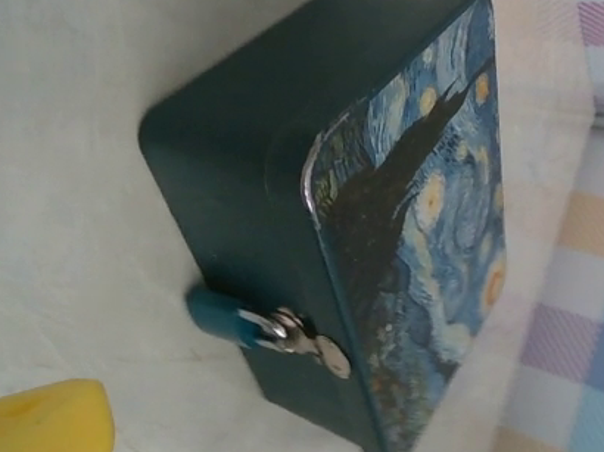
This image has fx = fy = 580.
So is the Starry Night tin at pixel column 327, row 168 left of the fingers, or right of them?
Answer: left
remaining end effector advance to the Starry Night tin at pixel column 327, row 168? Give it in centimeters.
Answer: about 7.8 cm
